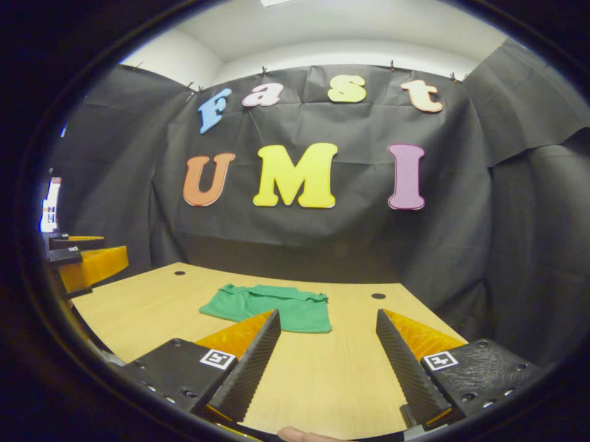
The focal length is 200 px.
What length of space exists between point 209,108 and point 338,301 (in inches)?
55.20

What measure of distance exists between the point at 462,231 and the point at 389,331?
2.504ft

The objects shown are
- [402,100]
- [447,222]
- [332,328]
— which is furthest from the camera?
[402,100]

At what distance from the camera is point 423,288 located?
643 mm

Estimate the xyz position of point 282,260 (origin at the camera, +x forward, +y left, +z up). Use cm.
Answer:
(81.4, 5.7, -18.8)

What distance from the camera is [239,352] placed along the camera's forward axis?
0.263ft

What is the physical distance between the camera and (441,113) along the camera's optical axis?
0.61m

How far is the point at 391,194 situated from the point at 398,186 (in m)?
0.04

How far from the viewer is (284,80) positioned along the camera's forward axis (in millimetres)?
887

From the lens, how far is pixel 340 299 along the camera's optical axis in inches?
24.51

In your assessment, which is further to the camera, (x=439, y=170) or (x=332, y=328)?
(x=439, y=170)

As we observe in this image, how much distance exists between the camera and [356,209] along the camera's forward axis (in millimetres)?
723

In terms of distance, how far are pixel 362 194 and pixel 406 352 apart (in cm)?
71.3

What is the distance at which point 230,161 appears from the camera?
88.9cm

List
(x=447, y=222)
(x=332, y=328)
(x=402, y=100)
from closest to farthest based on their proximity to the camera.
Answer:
(x=332, y=328)
(x=447, y=222)
(x=402, y=100)

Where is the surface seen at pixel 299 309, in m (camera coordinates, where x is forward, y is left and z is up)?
(0.543, -0.004, -0.303)

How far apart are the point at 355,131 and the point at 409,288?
32.46 inches

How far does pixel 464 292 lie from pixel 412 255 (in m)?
0.33

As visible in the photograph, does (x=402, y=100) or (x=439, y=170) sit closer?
(x=439, y=170)

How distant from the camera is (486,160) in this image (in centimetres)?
51.6

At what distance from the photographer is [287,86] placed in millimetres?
875

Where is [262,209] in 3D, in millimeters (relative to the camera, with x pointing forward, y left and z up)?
(823, 138, 57)

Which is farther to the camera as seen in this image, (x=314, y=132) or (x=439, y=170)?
(x=314, y=132)
